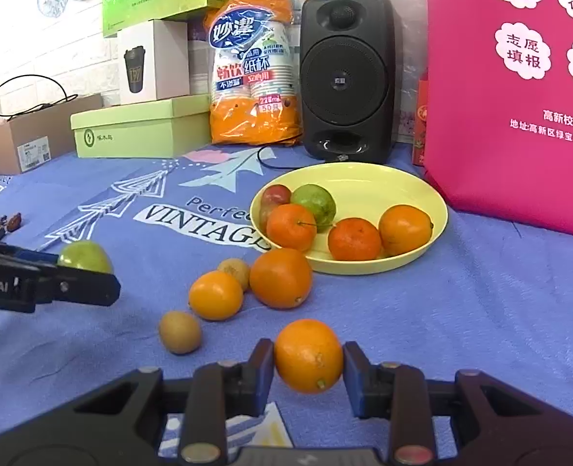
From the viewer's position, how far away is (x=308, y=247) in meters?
0.298

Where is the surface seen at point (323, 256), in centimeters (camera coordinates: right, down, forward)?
(3.0, 1.9, 29.8)

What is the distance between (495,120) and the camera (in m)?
0.314

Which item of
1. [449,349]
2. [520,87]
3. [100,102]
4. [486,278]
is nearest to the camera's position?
[449,349]

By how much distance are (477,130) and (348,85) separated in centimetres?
17.9

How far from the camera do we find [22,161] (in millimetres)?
614

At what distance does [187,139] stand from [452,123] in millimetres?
404

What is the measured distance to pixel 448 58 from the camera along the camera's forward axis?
322 millimetres

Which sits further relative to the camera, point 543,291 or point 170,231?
point 170,231

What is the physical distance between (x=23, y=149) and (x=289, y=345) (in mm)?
775

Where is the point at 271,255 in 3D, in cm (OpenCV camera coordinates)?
(-1.0, 1.5, 24.6)

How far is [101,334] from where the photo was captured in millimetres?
227

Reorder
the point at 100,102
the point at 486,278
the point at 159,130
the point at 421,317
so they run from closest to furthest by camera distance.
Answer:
the point at 421,317
the point at 486,278
the point at 159,130
the point at 100,102

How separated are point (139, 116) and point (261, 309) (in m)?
0.445

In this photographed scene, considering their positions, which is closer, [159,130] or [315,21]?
[315,21]

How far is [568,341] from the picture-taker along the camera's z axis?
0.185 m

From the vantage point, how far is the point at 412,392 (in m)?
0.077

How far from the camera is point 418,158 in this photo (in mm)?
448

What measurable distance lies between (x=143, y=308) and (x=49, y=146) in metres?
0.644

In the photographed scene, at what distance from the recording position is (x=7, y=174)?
0.642 m

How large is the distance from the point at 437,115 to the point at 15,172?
0.797 m

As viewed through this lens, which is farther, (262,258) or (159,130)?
(159,130)

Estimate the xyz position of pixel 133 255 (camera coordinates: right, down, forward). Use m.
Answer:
(-0.143, 0.020, 0.318)
